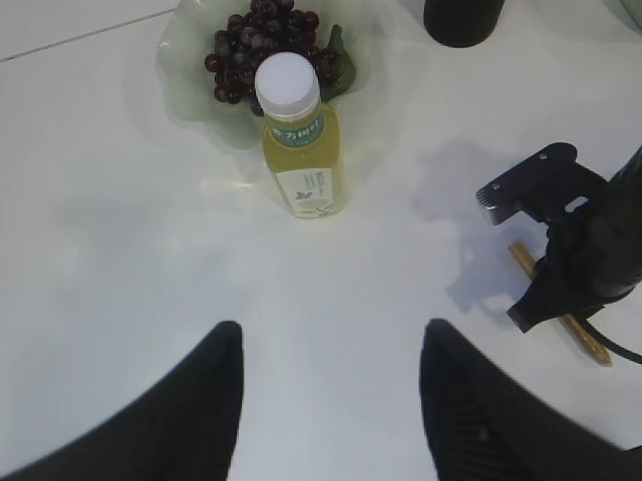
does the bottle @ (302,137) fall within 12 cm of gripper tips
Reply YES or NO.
NO.
